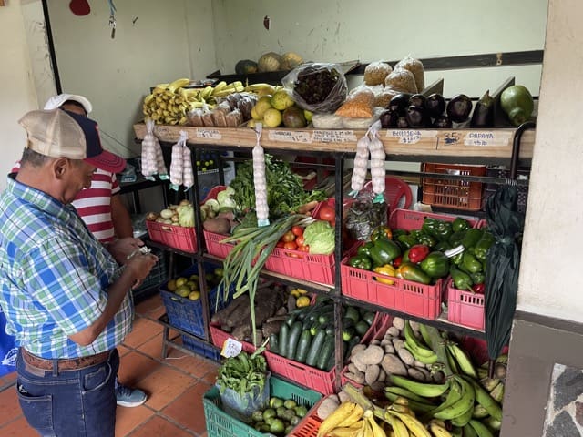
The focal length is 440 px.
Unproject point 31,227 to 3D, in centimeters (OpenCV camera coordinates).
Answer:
(-85, 3, 145)

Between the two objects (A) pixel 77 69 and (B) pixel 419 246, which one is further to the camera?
(A) pixel 77 69

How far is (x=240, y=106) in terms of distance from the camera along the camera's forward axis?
8.48 feet

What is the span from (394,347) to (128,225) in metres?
1.89

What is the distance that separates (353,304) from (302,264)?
0.36m

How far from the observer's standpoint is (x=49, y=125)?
1.47m

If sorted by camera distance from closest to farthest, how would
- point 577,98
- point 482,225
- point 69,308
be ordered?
point 577,98 → point 69,308 → point 482,225

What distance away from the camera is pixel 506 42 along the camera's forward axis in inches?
167

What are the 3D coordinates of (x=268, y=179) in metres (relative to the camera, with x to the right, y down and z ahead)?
(-0.14, -0.24, 2.69)

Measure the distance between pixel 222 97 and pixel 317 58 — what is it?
289 centimetres

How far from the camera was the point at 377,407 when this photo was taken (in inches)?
77.1

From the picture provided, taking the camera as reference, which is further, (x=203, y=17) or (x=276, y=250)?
(x=203, y=17)

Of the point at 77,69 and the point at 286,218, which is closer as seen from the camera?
the point at 286,218

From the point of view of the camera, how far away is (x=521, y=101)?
169 centimetres

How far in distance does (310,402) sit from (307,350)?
0.98 ft

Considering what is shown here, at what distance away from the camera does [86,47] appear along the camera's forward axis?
13.7ft

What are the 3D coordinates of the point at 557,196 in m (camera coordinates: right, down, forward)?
(0.71, -0.06, 1.18)

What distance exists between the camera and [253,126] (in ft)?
7.55

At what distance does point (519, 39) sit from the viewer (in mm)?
4180

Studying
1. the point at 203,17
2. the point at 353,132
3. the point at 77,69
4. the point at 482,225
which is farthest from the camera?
the point at 203,17

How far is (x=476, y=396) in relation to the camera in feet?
6.74

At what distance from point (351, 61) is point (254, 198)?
2.91m

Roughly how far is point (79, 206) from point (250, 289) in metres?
1.17
